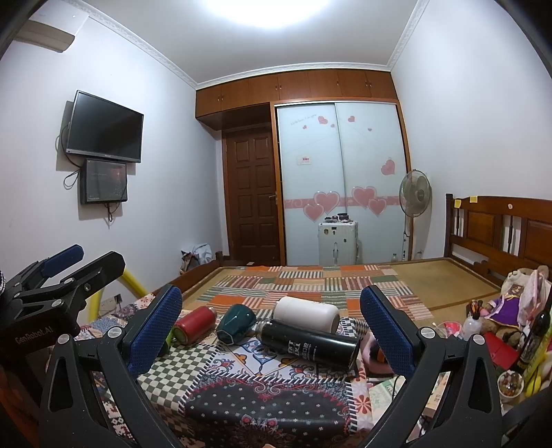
Depth estimate for the spot at pixel (159, 126), please. Answer in a sentence.
That's 1.75 m.
Estimate depth: the spot at pixel (296, 122). Tell me briefly.
2.22 m, roughly.
Where along the depth axis is the spot at pixel (388, 189), counting from the camera? Tell me briefly.
2.08 m from the camera.
Can you tell if the spot at pixel (314, 165) is closer to the camera than the spot at pixel (326, 376)?
No.
What's the camera's distance to the spot at pixel (272, 94)? Answer in a sentence.
It's about 2.19 m away.
How far away does the spot at pixel (172, 182) sit from the point where this was shot? Tell me briefly.
Roughly 2.03 m from the viewpoint.
